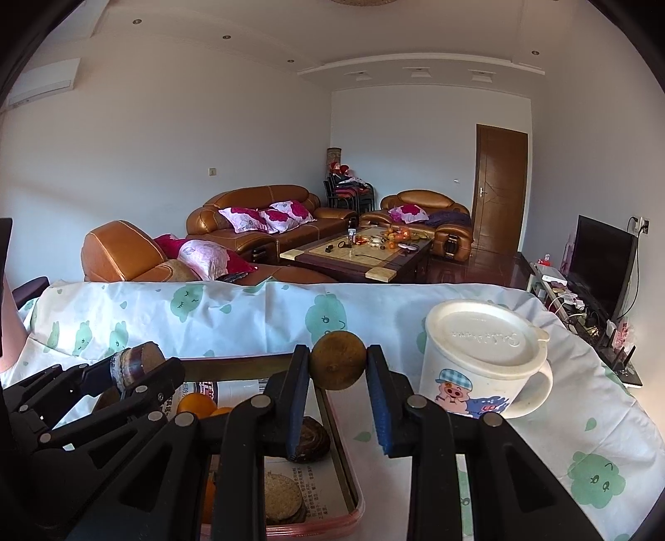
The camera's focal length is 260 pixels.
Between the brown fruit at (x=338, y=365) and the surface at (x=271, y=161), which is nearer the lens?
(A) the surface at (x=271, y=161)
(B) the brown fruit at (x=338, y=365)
(B) the brown fruit at (x=338, y=365)
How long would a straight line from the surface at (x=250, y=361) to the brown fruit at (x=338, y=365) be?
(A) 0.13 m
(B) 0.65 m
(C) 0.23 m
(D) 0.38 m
(A) 0.13 m
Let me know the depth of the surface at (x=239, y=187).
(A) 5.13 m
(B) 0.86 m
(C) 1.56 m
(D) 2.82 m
(D) 2.82 m
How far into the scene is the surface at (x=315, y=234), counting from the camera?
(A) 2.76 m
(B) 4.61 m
(A) 2.76 m
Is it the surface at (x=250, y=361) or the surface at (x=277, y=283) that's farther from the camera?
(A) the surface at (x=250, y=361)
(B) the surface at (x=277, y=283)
(B) the surface at (x=277, y=283)
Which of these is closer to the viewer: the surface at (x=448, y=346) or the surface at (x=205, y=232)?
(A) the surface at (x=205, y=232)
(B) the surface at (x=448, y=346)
(B) the surface at (x=448, y=346)
